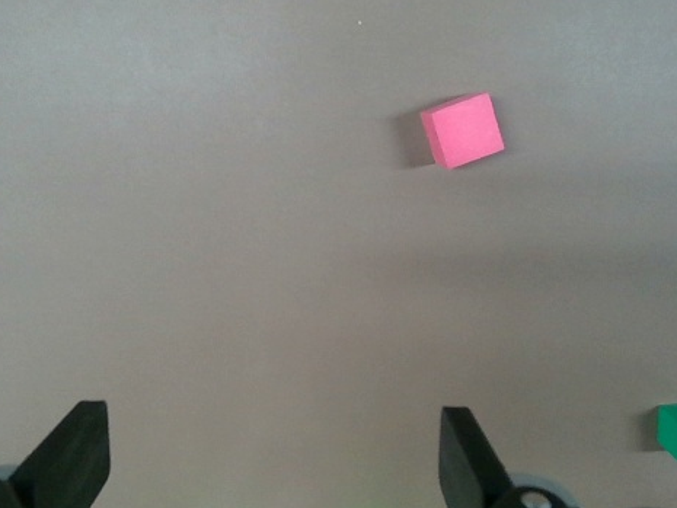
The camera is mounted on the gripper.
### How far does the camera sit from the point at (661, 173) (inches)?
25.0 inches

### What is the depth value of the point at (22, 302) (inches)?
25.3 inches

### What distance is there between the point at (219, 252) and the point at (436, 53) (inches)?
12.7 inches

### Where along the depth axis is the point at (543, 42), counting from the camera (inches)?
23.3 inches

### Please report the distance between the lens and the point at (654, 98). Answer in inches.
24.1 inches

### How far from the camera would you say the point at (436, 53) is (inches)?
23.3 inches

